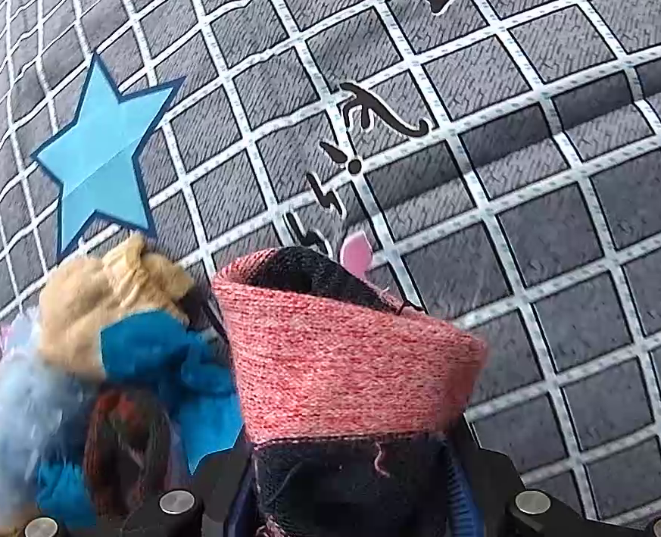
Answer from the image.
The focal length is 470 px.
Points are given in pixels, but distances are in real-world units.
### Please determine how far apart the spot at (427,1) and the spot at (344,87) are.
roughly 5.7 cm

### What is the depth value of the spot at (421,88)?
roughly 18.9 cm

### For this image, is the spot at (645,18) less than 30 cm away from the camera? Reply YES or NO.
YES

